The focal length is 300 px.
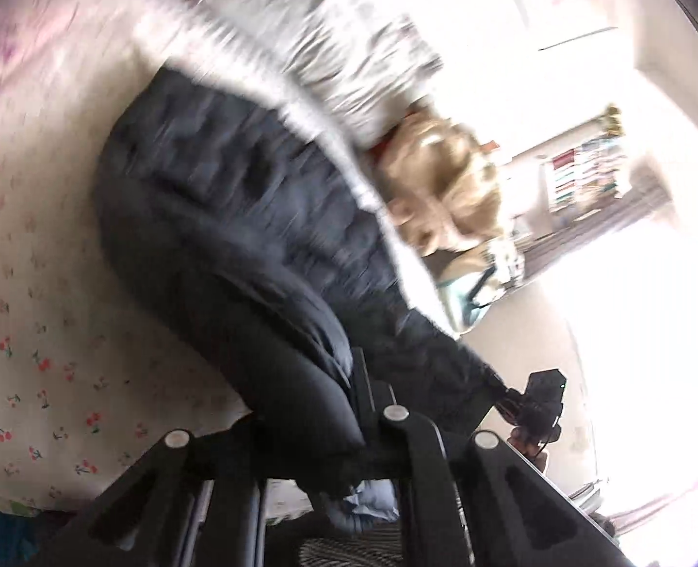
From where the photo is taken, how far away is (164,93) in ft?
0.579

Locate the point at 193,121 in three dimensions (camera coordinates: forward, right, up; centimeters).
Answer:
(19.8, -12.6, 13.6)

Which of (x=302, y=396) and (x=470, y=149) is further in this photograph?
(x=470, y=149)

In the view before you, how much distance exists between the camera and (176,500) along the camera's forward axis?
0.151 feet

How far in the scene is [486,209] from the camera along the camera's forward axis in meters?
0.984

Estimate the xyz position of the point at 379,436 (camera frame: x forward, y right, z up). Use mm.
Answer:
(75, 9, -42)

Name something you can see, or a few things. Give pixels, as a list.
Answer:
- bookshelf (586, 171)
- dark navy quilted jacket (227, 210)
- cherry-print bed sheet (28, 316)

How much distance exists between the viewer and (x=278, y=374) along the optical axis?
85mm

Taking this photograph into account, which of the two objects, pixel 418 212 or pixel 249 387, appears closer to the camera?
pixel 249 387

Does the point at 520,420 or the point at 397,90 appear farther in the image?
the point at 397,90

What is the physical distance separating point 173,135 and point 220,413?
214 millimetres

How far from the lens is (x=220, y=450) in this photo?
0.062m

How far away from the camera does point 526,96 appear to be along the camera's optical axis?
1.099 meters

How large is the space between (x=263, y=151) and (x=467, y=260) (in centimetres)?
89.0

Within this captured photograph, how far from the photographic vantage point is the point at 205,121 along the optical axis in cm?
20.9

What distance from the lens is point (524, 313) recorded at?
2.279 m

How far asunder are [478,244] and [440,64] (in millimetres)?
684

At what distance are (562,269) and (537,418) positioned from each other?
2.608 metres
